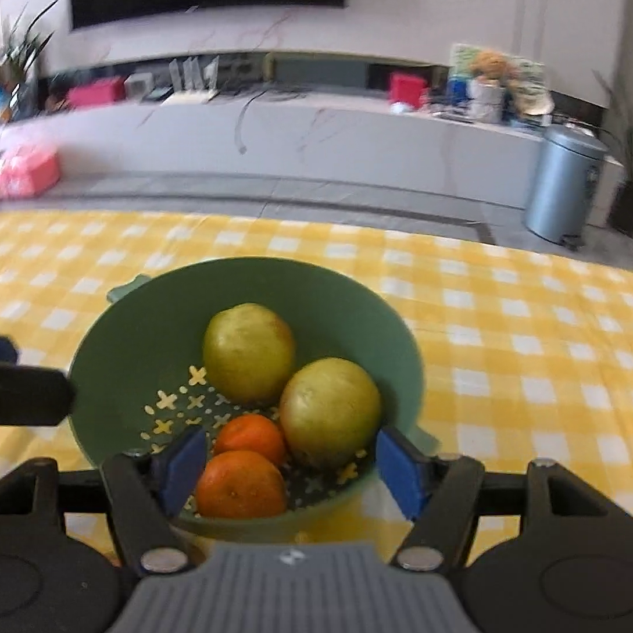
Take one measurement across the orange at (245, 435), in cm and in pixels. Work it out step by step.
Physical span ≈ 3.8 cm
Edges: (220, 430), (285, 444)
Span in the image = √((285 - 220)² + (444 - 430)²) = 66 px
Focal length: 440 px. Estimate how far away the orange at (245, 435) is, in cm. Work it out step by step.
Distance = focal length · physical span / span in the image = 440 · 3.8 / 66 = 25.3 cm
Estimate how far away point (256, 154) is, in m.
1.582
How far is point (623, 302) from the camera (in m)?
0.409
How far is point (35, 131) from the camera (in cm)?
159.6
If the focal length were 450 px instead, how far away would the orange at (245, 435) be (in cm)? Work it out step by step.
Distance = focal length · physical span / span in the image = 450 · 3.8 / 66 = 25.9 cm
